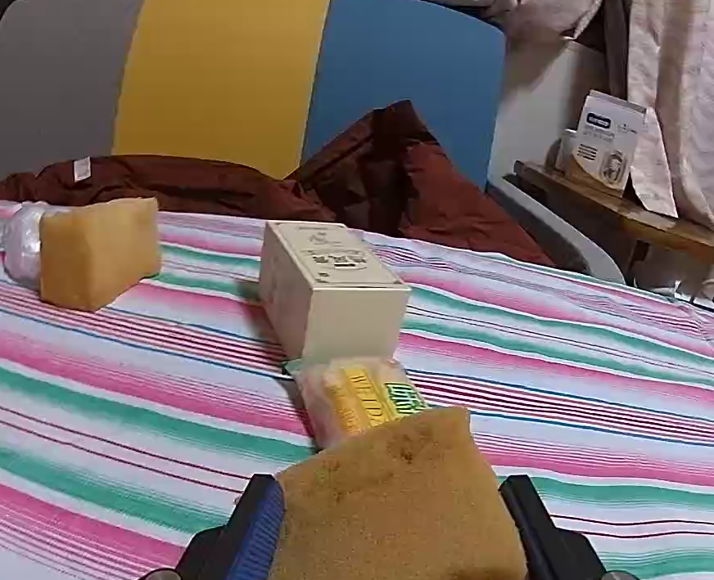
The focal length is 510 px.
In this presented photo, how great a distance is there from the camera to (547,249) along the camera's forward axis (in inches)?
27.57

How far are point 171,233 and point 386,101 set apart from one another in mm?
650

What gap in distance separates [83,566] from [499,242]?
0.661m

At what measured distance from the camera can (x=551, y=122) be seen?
124.7cm

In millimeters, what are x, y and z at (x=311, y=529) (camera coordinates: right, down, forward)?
(-11, 53, 103)

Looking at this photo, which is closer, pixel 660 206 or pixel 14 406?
pixel 14 406

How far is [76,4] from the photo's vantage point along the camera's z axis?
0.812 m

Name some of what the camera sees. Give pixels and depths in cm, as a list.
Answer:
- cream box (331, 296): 22.5 cm
- yellow-green packet (363, 402): 19.3 cm
- yellow sponge (392, 541): 9.4 cm

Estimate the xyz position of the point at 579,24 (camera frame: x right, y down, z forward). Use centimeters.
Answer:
(49.9, -64.0, 97.6)

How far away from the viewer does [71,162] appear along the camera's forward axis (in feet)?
2.725

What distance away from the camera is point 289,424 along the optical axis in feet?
0.675

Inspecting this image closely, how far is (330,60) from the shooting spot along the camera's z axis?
2.908 ft

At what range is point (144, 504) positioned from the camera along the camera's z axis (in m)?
0.149

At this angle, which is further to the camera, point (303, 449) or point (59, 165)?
point (59, 165)

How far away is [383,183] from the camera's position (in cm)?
79.5

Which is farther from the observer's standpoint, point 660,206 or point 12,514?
point 660,206

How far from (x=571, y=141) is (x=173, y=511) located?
1.283 m

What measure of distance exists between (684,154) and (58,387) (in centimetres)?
131.9
